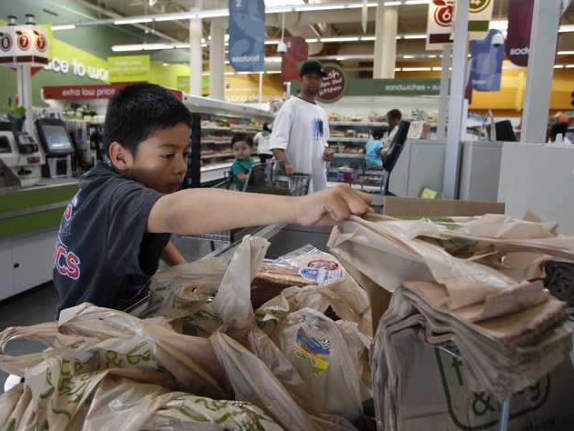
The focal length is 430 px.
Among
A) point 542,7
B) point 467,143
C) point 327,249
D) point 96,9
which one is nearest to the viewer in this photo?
point 542,7

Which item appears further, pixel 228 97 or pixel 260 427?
pixel 228 97

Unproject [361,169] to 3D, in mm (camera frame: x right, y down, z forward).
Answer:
(1782, -1107, 10263)

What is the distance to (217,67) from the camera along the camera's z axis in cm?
1361

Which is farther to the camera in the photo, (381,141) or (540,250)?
(381,141)

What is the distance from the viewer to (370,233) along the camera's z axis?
2.00 ft

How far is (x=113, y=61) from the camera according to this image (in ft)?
41.4

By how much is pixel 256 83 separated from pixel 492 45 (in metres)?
13.1

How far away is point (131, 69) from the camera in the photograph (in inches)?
490

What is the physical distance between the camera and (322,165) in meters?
4.02

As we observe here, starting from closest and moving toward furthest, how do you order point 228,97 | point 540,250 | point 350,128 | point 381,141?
point 540,250, point 381,141, point 350,128, point 228,97

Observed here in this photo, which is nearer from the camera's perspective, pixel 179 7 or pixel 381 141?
pixel 381 141

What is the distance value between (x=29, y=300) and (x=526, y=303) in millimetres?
4224

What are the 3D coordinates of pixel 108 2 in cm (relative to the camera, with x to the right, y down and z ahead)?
(-606, -724, 1435)

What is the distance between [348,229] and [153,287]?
505 mm

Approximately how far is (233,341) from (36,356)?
325 millimetres

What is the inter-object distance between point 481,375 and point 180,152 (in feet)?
3.00

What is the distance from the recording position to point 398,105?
435 inches

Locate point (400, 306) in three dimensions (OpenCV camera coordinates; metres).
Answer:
(0.14, 0.12, 0.54)

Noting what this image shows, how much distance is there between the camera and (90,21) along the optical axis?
42.3 feet

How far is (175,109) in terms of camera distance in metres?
1.12

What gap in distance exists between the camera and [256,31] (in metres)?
8.16

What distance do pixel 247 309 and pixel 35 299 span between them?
3.70 metres
